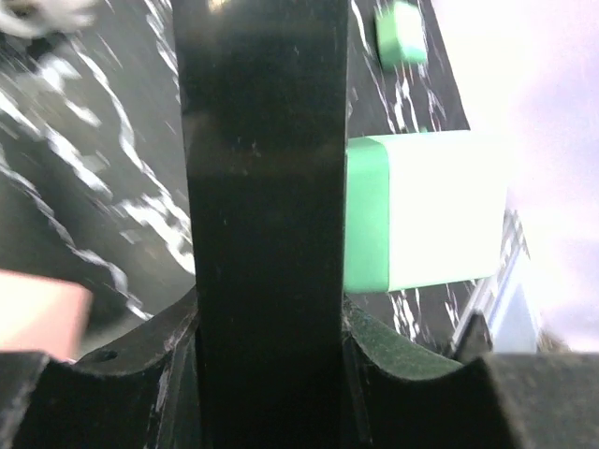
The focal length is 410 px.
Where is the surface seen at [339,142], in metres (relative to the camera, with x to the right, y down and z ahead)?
(0.007, -0.015, 0.076)

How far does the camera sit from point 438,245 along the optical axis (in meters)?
0.112

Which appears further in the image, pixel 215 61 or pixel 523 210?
pixel 523 210

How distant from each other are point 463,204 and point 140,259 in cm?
16.0

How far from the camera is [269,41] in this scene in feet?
0.229

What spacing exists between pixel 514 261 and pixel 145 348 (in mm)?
640

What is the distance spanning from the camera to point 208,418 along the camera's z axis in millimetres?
91

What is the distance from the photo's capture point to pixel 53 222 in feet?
0.579

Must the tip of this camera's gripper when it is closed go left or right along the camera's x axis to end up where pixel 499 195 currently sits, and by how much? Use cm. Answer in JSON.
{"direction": "right", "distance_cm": 6.5}

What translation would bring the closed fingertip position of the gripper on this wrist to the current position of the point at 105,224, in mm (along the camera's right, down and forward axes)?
(-84, -19, 44)

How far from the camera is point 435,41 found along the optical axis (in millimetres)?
454

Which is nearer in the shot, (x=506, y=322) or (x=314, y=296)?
(x=314, y=296)

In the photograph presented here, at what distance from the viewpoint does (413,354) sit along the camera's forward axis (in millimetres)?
74

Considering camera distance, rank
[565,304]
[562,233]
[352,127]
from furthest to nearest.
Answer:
[565,304]
[562,233]
[352,127]

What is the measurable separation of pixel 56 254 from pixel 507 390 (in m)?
0.188

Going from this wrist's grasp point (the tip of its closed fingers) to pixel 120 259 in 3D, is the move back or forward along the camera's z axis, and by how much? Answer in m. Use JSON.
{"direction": "forward", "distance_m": 0.049}

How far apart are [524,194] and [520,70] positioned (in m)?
0.179

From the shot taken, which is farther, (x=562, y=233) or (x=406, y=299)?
(x=562, y=233)

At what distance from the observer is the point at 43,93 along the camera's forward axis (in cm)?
17.5

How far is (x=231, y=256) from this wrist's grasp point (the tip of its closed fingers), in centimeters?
7.0

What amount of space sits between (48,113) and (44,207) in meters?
0.042

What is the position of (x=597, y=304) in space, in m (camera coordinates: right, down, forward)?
(0.457, 0.123, 0.640)

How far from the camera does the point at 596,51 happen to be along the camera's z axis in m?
0.442

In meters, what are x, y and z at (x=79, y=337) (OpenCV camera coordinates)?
(-0.104, 0.053, 0.183)

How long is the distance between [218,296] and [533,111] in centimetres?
54.8

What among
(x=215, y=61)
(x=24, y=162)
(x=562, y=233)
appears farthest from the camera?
(x=562, y=233)

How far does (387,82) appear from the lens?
0.380 metres
